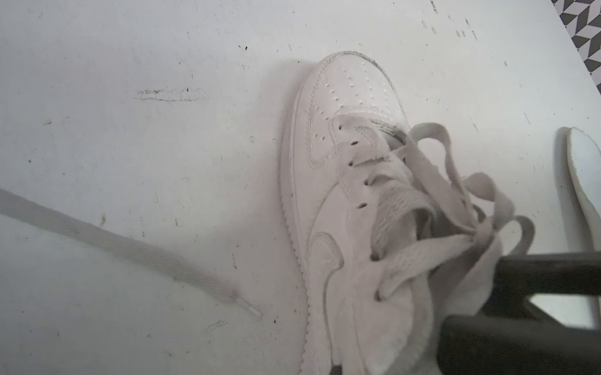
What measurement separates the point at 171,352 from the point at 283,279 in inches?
2.65

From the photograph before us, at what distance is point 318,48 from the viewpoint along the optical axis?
26.5 centimetres

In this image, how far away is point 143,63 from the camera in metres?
0.21

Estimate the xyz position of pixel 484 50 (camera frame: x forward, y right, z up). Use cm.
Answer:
(35.8, 24.2, 16.8)

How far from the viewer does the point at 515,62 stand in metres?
0.38

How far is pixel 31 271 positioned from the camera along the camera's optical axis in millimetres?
150

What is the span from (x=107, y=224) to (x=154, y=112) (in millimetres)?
72

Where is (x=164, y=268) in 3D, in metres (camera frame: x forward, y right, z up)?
(0.163, -0.073, -0.043)

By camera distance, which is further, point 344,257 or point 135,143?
point 135,143

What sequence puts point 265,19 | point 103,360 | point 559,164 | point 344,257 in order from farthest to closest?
point 559,164 > point 265,19 > point 103,360 > point 344,257

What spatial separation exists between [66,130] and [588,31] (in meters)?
0.78

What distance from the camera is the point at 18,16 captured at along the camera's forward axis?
19.8 cm

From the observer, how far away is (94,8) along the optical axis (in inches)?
8.45

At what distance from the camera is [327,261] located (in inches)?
4.46

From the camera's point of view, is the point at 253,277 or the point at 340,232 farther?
the point at 253,277

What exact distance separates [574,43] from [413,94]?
501mm

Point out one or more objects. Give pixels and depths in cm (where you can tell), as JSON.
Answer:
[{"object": "tongue", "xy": [404, 222]}, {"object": "loose white insole", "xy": [593, 213], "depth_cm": 27.5}]

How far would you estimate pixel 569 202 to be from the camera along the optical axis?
29.7 cm
